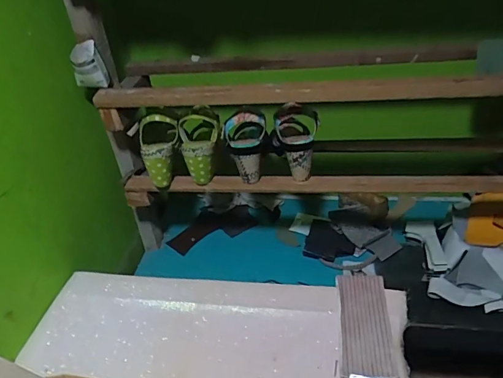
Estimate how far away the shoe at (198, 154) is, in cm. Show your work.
Opposite edges: (203, 115), (195, 183)
True span across the view ≈ 13.6 cm
Span in the image = √((203 − 195)² + (183 − 115)²) = 68 px
Focal length ≈ 420 px
Depth = focal length × true span / span in the image = 420 × 13.6 / 68 = 84.0 cm
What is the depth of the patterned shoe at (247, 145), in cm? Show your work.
Opposite edges: (253, 109), (244, 182)
True span across the view ≈ 14.4 cm
Span in the image = √((253 − 244)² + (182 − 109)²) = 74 px
Depth = focal length × true span / span in the image = 420 × 14.4 / 74 = 81.7 cm
